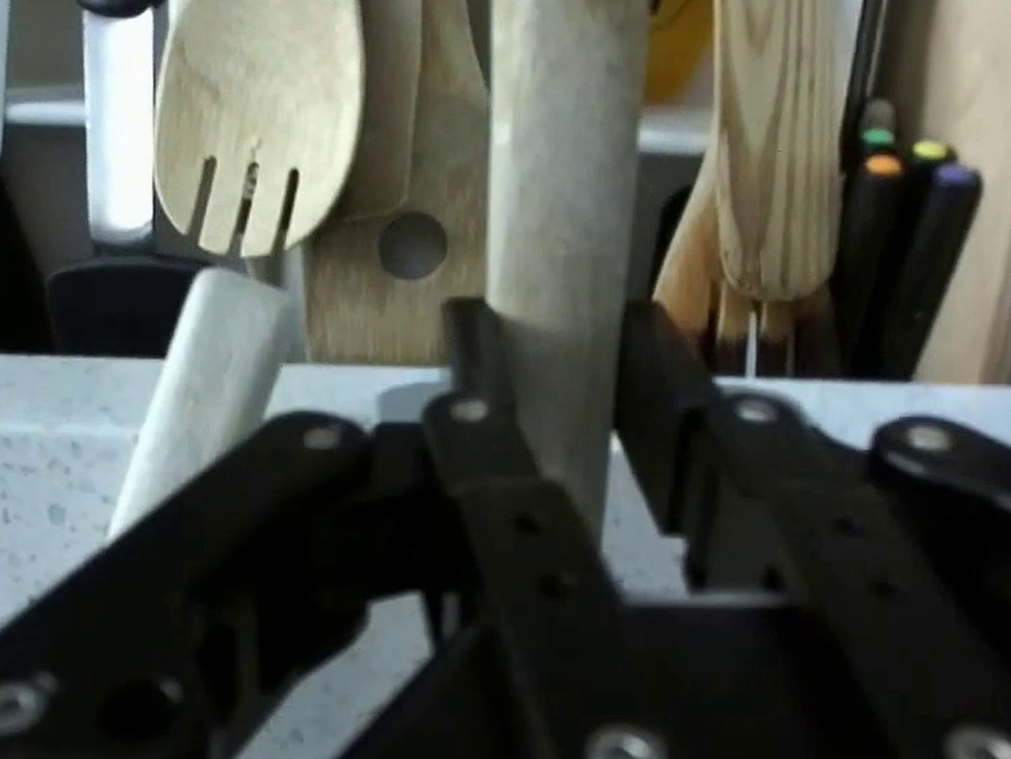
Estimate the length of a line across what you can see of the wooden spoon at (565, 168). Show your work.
Actual size ≈ 2.3 cm
Endpoints: (488, 163), (637, 173)
Apparent size = √((637 − 488)² + (173 − 163)²) = 149 px
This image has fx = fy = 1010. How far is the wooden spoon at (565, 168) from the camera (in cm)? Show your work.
Depth = focal length × actual size ÷ apparent size = 1010 × 2.3 ÷ 149 = 15.6 cm
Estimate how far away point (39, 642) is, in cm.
8.8
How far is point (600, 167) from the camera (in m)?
0.154
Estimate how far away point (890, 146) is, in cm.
28.0
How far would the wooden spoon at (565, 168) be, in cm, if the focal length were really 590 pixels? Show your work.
Depth = focal length × actual size ÷ apparent size = 590 × 2.3 ÷ 149 = 9.1 cm
